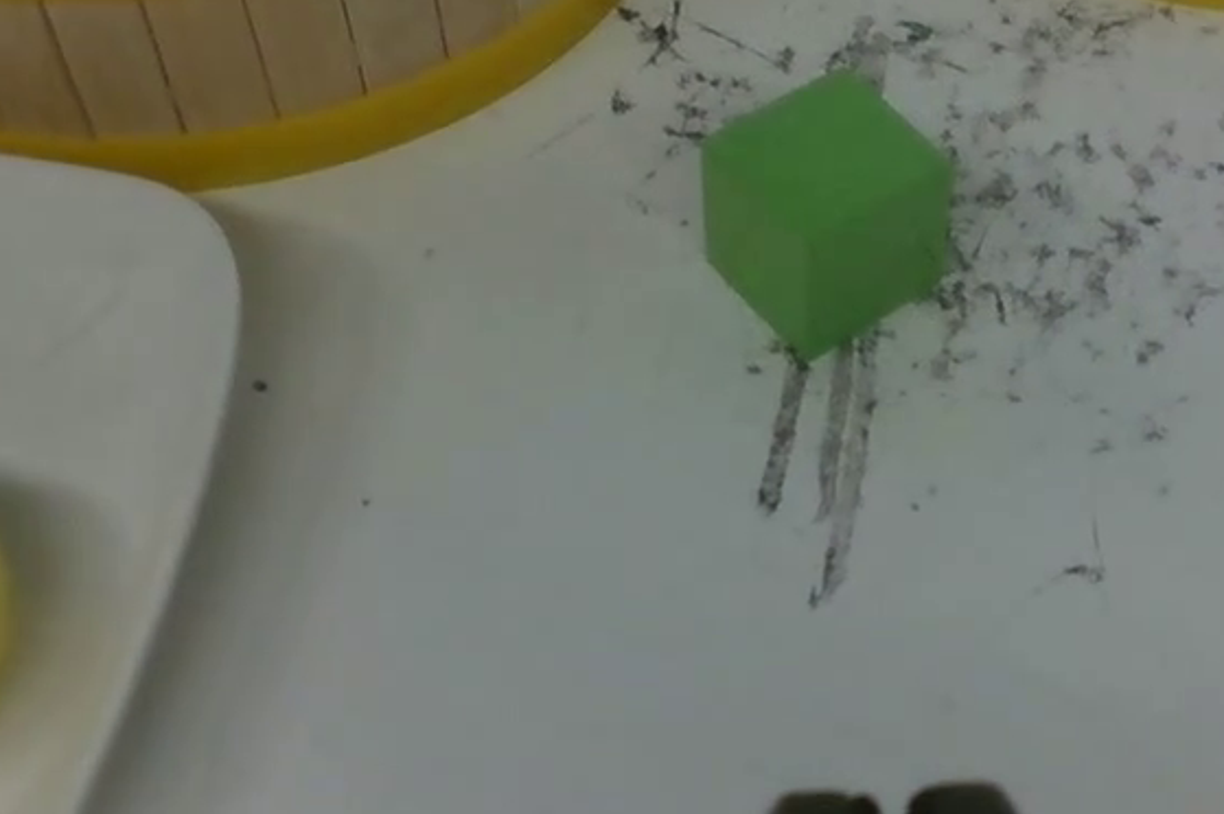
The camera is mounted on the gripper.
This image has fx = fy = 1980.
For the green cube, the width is 2 inches.
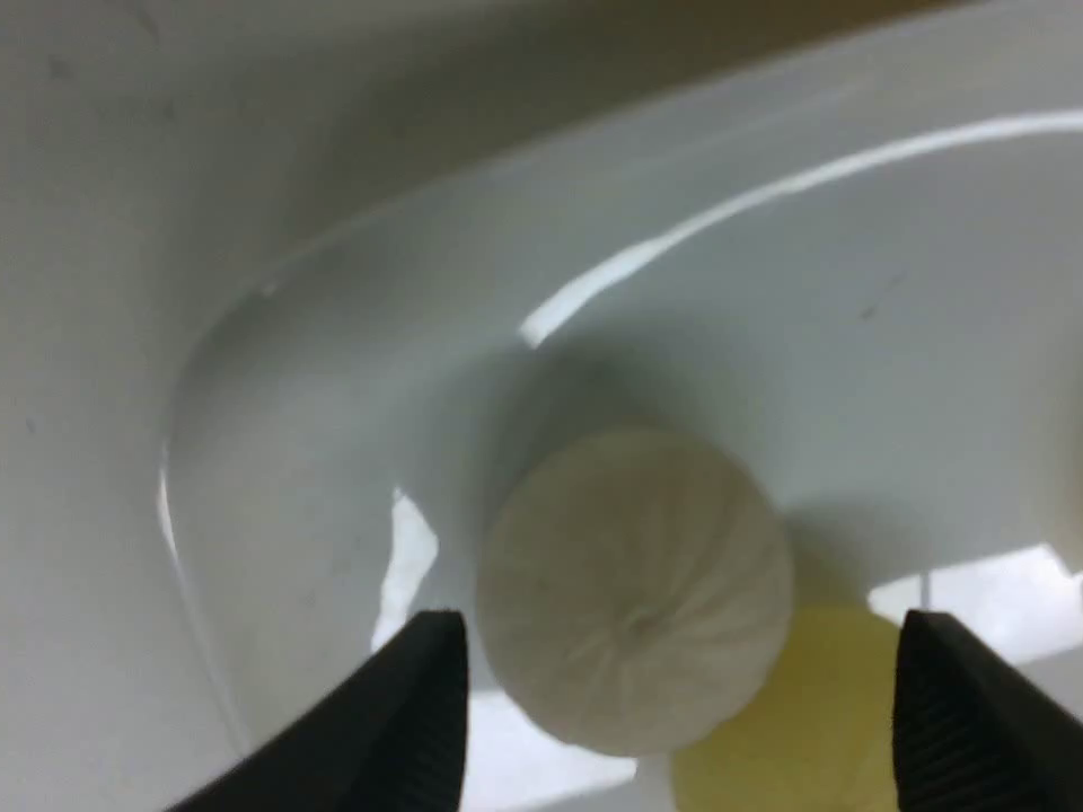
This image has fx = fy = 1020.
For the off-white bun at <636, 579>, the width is 2 inches.
